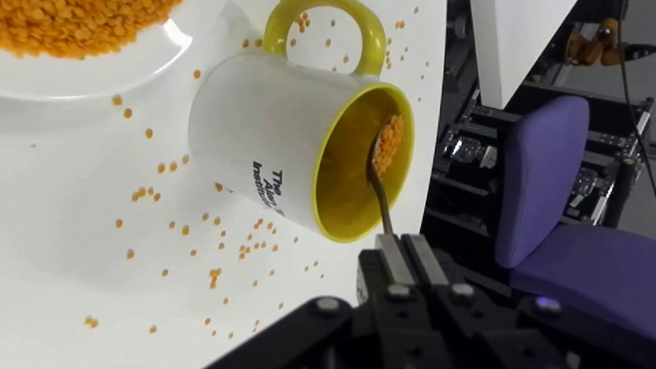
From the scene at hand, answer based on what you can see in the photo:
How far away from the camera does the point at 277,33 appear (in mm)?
279

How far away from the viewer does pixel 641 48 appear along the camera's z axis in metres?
2.321

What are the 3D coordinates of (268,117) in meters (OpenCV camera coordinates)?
(-0.028, -0.032, 0.238)

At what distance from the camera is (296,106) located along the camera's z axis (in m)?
0.231

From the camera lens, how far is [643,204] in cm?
245.2

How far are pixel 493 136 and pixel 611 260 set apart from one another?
0.730 metres

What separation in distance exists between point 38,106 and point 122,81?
3.6 centimetres

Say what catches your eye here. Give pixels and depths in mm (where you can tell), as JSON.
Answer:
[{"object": "white plate", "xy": [55, 87], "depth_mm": 197}, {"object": "metal spoon", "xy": [381, 195]}, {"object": "white mug", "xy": [266, 119], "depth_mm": 238}]

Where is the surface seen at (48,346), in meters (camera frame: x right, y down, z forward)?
(-0.143, 0.083, 0.245)

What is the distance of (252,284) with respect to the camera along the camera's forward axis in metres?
0.358

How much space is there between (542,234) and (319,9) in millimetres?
1423

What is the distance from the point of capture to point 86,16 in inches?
7.99

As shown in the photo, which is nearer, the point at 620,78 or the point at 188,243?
the point at 188,243

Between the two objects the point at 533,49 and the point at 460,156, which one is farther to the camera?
the point at 460,156

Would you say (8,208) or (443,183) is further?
(443,183)

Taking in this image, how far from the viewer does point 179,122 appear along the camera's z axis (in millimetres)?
268

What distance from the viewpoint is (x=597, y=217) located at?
5.804 feet
